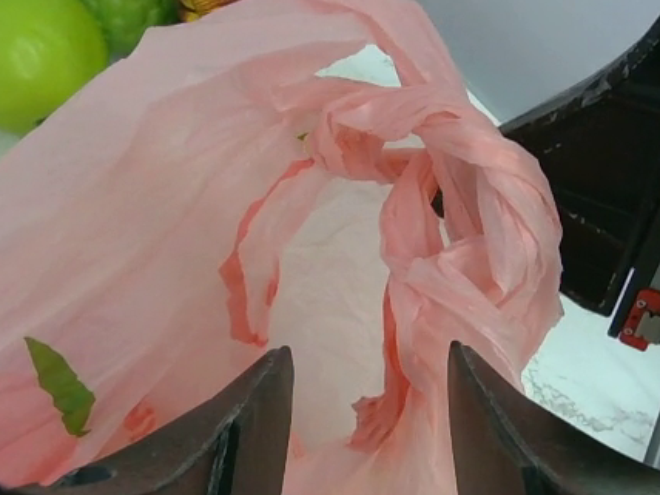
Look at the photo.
The point at x=653, y=67 is at a depth of 14.0 cm.
The real-world distance between the point at x=509, y=426 and the point at x=398, y=170 is approximately 10.3 cm.
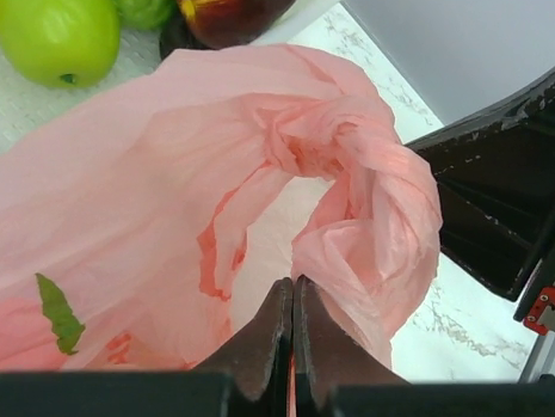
The point at x=529, y=123 is at a depth of 13.4 cm.
The real-world distance between the point at x=529, y=123 and the point at x=199, y=47 is approximately 27.4 cm.
